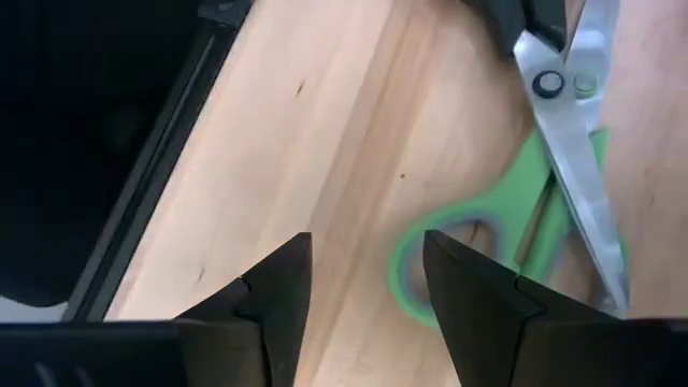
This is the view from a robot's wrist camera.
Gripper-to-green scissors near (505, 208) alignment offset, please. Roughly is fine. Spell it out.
five centimetres right and one centimetre up
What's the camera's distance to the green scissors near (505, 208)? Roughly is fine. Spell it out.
twelve centimetres
